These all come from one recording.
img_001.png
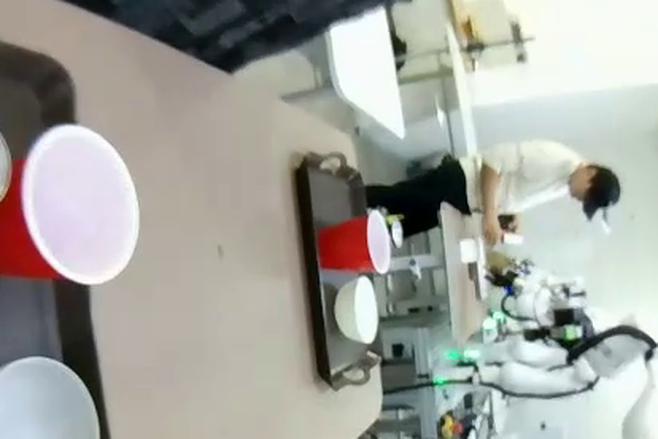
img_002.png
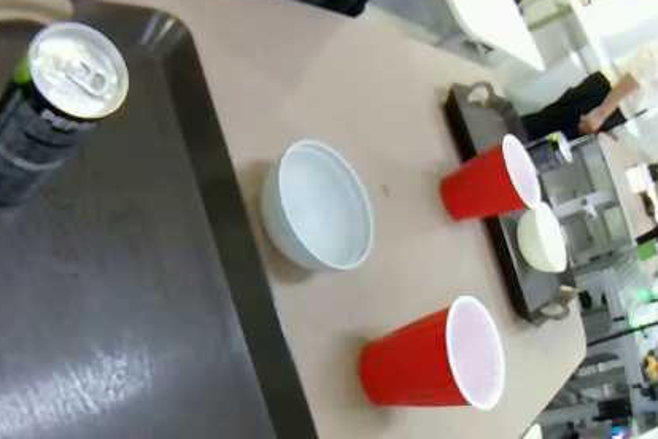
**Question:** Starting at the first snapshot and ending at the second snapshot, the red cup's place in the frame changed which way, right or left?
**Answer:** right

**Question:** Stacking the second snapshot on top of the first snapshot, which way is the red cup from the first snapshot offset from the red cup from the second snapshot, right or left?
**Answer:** left

